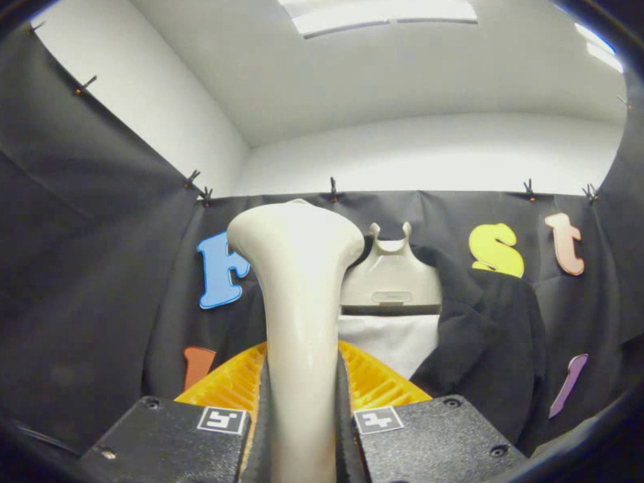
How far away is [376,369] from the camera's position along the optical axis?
102mm

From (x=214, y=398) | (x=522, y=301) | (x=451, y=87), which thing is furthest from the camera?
(x=451, y=87)

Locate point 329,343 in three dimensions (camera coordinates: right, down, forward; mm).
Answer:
(4, 55, 115)

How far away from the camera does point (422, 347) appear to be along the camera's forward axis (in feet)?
0.747

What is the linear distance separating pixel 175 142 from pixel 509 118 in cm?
213.3

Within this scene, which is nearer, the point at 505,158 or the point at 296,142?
the point at 505,158

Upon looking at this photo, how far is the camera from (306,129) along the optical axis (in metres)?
1.825

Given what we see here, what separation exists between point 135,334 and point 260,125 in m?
1.840

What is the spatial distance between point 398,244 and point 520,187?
3.175 ft

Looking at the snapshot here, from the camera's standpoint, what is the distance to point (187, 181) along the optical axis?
948 millimetres

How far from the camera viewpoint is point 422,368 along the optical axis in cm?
20.6

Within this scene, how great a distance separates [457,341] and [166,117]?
64.91 inches

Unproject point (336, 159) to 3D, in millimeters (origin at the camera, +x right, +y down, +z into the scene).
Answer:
(91, -575, 1526)

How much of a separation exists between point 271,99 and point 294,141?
0.432 metres

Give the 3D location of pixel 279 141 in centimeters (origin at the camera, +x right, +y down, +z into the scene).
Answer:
(-33.9, -94.6, 197.0)

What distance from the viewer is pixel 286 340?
111mm

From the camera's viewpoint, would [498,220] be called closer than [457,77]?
Yes

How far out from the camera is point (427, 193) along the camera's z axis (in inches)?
35.67

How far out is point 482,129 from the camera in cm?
120.4

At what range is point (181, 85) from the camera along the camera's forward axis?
117.3cm

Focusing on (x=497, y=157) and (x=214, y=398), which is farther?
(x=497, y=157)

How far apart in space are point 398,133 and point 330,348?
5.480ft

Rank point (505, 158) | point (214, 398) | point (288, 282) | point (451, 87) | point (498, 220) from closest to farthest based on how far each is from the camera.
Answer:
point (214, 398), point (288, 282), point (498, 220), point (505, 158), point (451, 87)
